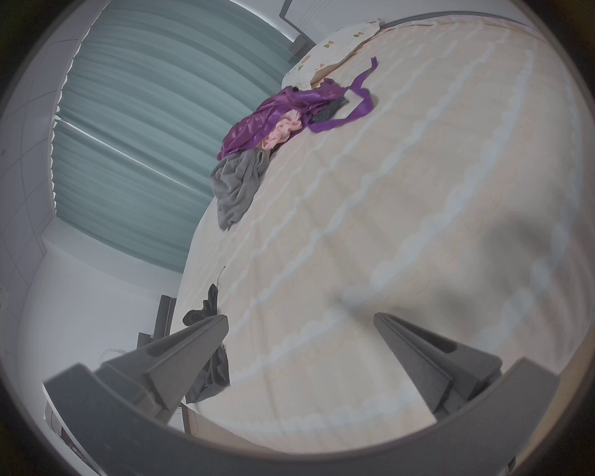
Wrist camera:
What is the distance between the camera and the spot at (178, 252)?
Maybe 81.1in.
Is the spot at (195, 270) less than 50in from the camera? Yes or no?
Yes.
How long would a straight line from the spot at (315, 143) to the spot at (286, 187) be?
Close to 3.9in.
Find which of the spot at (412, 240) and the spot at (315, 143) lies farther from the camera.
The spot at (315, 143), it's more distant.
I want the depth gap: how far behind the spot at (336, 366) is the spot at (197, 278)?
19.4in farther.
